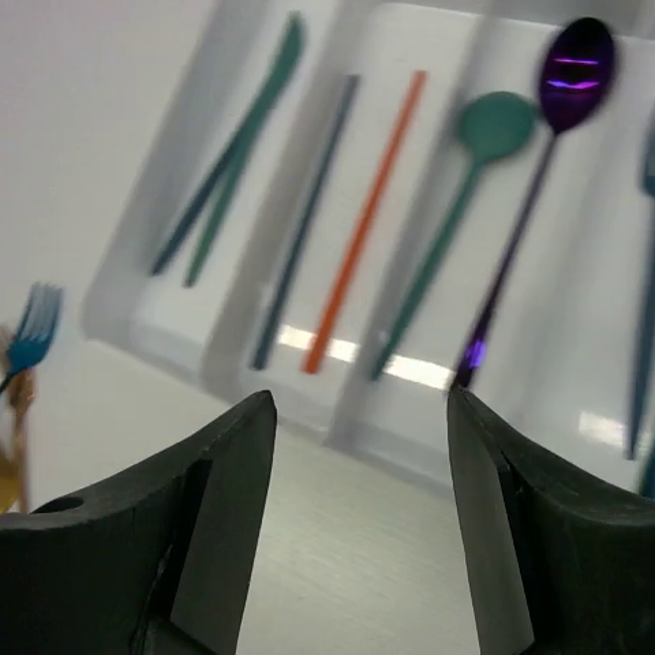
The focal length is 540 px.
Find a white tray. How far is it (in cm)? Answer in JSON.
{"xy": [554, 374], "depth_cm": 26.7}
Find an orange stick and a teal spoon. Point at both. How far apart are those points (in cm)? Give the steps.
Orange stick: pixel (314, 358), depth: about 30.6 cm
Teal spoon: pixel (496, 126), depth: about 28.7 cm
Offset in the image plane: about 15.9 cm
Depth offset = 30.6 - 28.7 = 1.9 cm
Distance = sqrt(offset in the image plane^2 + depth offset^2) = sqrt(15.9^2 + 1.9^2) = 16.0 cm
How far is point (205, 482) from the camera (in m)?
0.09
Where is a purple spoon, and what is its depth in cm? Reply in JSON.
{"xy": [577, 68], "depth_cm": 26.8}
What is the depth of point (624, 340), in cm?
26.2
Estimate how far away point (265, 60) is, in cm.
35.2
